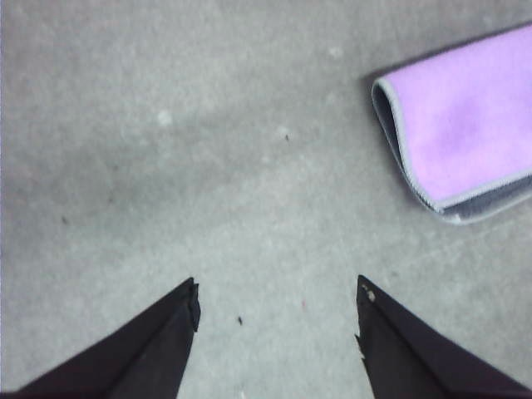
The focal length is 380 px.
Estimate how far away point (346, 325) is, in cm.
26.6
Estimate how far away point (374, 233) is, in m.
0.27
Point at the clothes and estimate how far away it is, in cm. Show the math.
Pixel: (465, 125)
Edges: (447, 51), (502, 209)
Apparent size = sqrt((502 - 447)^2 + (209 - 51)^2) = 167 px
Physical size: about 12.2 cm
Depth = focal length * physical size / apparent size = 380 * 12.2 / 167 = 27.8 cm
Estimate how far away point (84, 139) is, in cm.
23.6
